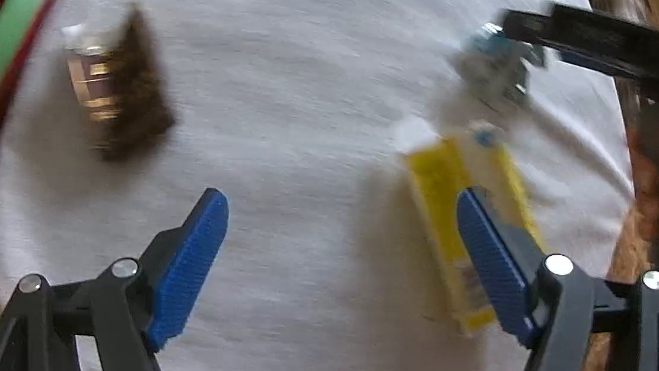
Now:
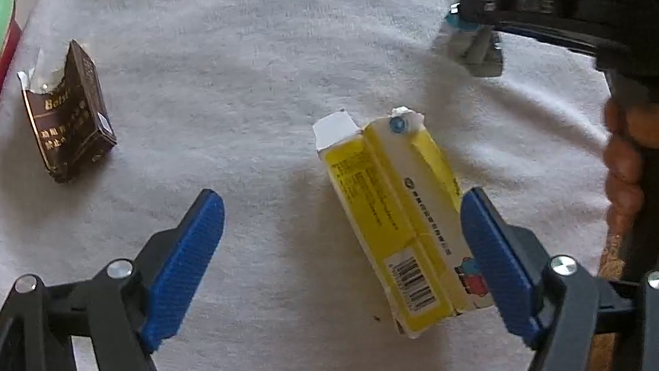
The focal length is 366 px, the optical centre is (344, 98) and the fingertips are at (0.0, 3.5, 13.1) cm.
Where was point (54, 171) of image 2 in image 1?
[101, 146]
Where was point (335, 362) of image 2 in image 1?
[387, 361]
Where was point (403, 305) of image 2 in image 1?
[465, 306]
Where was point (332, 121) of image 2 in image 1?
[411, 125]
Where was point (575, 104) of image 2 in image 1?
[597, 134]
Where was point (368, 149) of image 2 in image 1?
[449, 158]
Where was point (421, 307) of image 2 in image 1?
[478, 308]
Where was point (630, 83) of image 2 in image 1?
out of view
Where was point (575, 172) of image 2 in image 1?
[593, 196]
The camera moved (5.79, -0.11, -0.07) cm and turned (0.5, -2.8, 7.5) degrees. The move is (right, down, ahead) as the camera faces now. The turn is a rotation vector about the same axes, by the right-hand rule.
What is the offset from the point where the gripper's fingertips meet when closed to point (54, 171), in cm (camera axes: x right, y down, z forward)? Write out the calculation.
Same point in image 1: (101, 146)
Lens distortion: too large to triangulate
Estimated depth ≈ 15.8 cm
Right of the camera ≈ -16.7 cm
Down from the camera ≈ 4.2 cm
Offset = (right, down, depth) − fingertips = (-16.7, 4.2, 15.8) − (0.0, 3.5, 13.1) = (-16.7, 0.7, 2.7) cm
Would closing now pinch that exact spot? no
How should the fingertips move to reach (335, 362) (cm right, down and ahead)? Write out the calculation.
Same point in image 1: (387, 361)
Lens distortion: too large to triangulate
Estimated depth ≈ 16.6 cm
Right of the camera ≈ -0.5 cm
Down from the camera ≈ 14.8 cm
Offset = (right, down, depth) − fingertips = (-0.5, 14.8, 16.6) − (0.0, 3.5, 13.1) = (-0.5, 11.3, 3.5) cm
Would closing now pinch that exact spot? no
